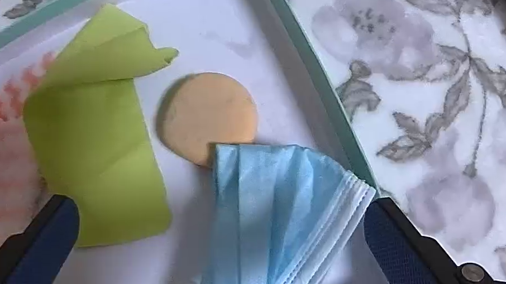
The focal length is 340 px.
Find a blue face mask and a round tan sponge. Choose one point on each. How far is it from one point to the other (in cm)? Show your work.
Blue face mask: pixel (288, 206), depth ≈ 14.6 cm
Round tan sponge: pixel (210, 108), depth ≈ 17.3 cm
Difference across the image ≈ 5.6 cm
Depth difference = 17.3 − 14.6 = 2.7 cm
Total distance = √(difference across the image² + depth difference²) = √(5.6² + 2.7²) = 6.2 cm
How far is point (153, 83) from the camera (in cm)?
20.0
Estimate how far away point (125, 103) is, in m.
0.193
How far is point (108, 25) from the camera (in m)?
0.201
